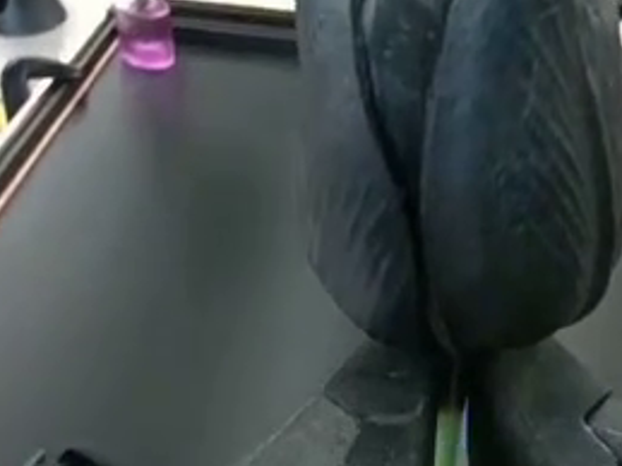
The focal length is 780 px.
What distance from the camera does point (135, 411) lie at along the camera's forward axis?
552 millimetres

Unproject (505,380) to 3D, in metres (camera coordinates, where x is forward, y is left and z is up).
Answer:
(0.078, -0.020, -0.015)

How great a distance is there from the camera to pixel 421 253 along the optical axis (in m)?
0.088

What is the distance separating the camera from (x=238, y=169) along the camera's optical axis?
754 millimetres

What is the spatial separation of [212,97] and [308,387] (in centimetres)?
39.0

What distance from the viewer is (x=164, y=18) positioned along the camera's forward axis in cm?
86.2

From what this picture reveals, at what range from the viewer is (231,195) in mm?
723

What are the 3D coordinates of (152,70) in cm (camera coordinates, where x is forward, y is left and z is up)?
(88.1, 17.6, 18.3)

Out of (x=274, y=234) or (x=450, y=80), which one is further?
(x=274, y=234)

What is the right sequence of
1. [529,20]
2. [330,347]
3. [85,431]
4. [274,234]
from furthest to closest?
[274,234] → [330,347] → [85,431] → [529,20]

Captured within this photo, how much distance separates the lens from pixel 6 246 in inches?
26.32

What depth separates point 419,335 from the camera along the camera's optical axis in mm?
87

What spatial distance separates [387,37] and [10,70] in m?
0.805

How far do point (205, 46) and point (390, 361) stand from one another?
0.886 metres

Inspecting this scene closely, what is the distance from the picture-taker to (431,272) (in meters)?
0.088

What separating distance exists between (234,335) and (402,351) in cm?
52.5

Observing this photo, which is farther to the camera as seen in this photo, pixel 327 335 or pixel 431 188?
pixel 327 335

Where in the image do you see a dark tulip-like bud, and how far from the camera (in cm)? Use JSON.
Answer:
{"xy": [471, 114], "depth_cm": 8.5}
